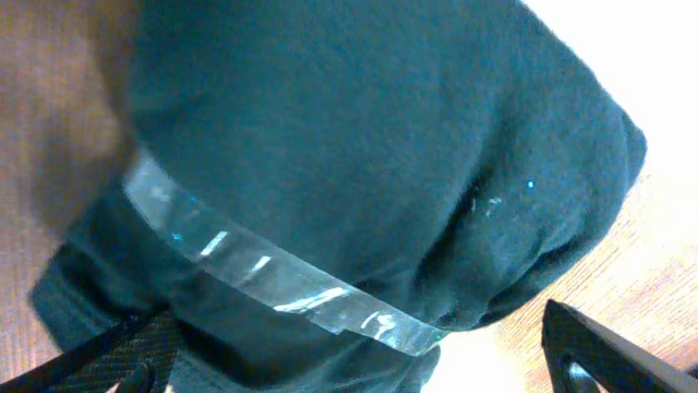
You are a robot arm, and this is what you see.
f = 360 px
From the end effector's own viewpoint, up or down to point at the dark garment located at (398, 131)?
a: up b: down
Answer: a: up
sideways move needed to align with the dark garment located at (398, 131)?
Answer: 1.1 cm to the right
